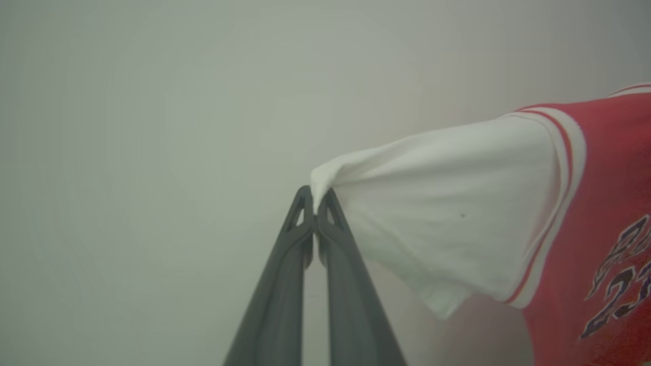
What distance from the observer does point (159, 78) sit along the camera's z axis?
0.272 m

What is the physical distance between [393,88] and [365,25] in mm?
83

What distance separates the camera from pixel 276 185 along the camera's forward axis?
0.317m

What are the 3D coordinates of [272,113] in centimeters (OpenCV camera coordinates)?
(-6.3, -7.3, 29.6)

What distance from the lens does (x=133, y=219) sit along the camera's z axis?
0.284 m

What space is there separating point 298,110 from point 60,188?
0.280 meters

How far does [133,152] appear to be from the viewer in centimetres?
27.4

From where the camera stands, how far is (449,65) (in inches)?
12.35

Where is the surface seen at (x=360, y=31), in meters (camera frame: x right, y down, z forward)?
(0.043, -0.174, 0.298)

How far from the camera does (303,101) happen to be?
30.0cm

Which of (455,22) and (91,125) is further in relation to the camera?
(455,22)

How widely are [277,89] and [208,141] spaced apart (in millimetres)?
101

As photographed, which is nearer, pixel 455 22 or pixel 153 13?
pixel 153 13

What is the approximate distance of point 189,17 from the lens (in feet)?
0.873

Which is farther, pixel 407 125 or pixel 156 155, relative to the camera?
pixel 407 125

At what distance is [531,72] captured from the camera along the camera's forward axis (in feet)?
1.072

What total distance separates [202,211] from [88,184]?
4.98 inches

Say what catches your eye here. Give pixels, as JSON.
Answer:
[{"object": "garment", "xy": [599, 203]}]
